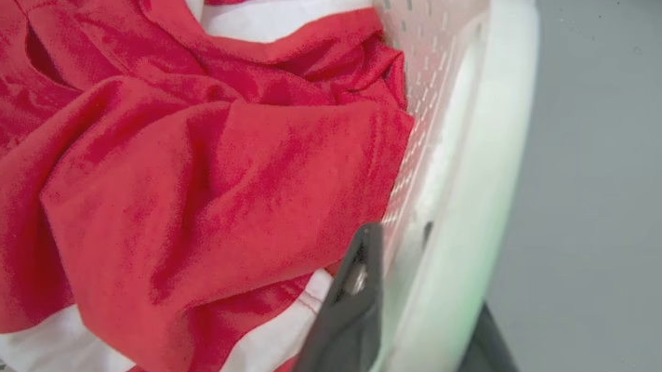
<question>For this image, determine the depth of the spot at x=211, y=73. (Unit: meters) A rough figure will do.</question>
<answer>Roughly 0.22 m from the viewpoint.</answer>
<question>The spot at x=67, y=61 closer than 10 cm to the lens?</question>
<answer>no</answer>
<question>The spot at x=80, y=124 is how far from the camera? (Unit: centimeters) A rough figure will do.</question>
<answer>The depth is 21 cm.</answer>
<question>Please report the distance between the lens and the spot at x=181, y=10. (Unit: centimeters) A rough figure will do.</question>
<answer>Depth: 22 cm.</answer>
